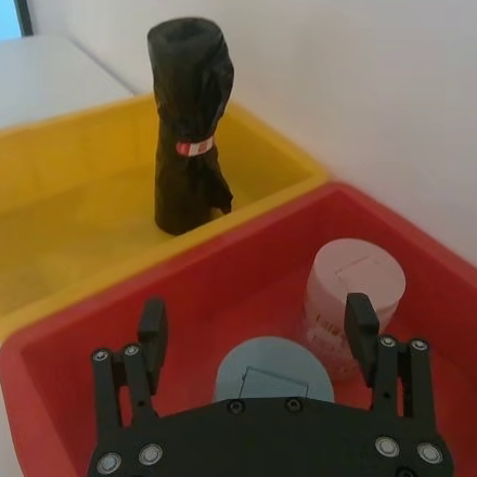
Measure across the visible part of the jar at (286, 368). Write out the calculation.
True size ≈ 4.4 cm
Edges: (219, 368), (324, 369)
Size in pixels = √((324 - 219)² + (369 - 368)²) = 105 px
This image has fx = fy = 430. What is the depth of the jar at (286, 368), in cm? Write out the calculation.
Distance = focal length × true size / size in pixels = 430 × 4.4 / 105 = 18.0 cm
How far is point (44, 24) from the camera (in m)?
0.696
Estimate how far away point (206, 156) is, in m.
0.295
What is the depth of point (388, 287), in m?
0.218
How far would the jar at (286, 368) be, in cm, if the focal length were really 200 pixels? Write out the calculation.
Distance = focal length × true size / size in pixels = 200 × 4.4 / 105 = 8.4 cm
